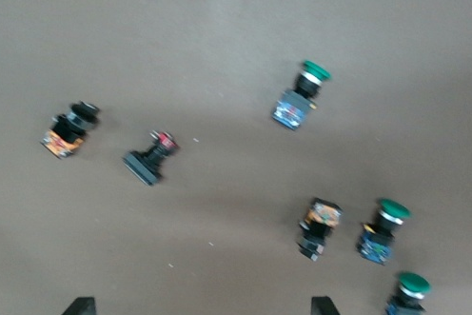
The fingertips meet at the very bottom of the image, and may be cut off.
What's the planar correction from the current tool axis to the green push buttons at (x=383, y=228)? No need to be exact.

Right: 21 cm, down: 4 cm.

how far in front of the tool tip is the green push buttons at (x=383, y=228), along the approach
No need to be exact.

About 30 cm.

